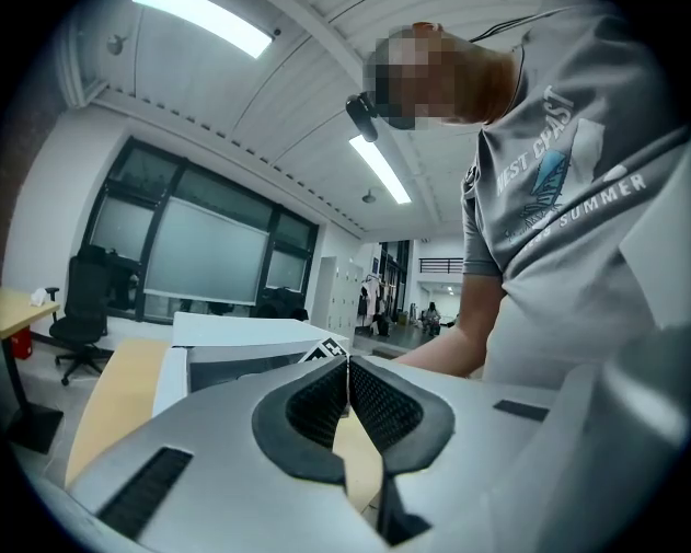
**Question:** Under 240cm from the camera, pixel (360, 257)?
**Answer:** No

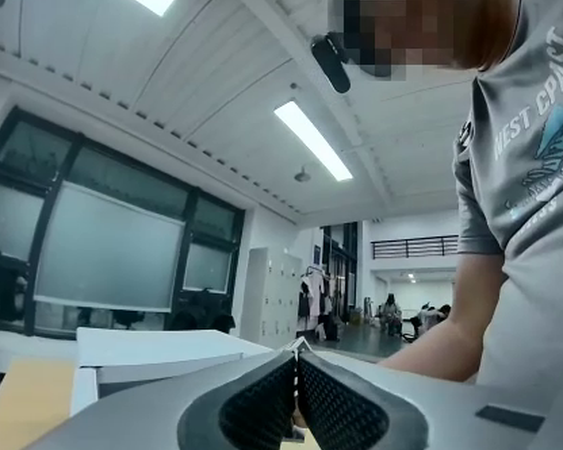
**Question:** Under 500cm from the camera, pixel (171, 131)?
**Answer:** Yes

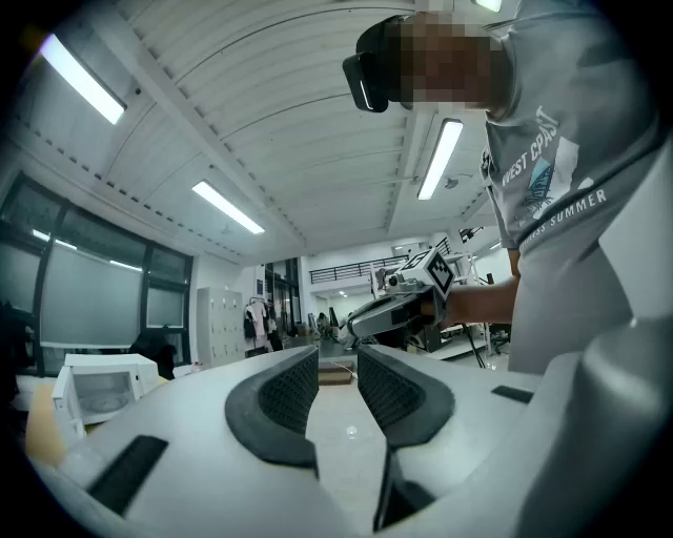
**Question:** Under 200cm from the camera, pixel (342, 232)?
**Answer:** No

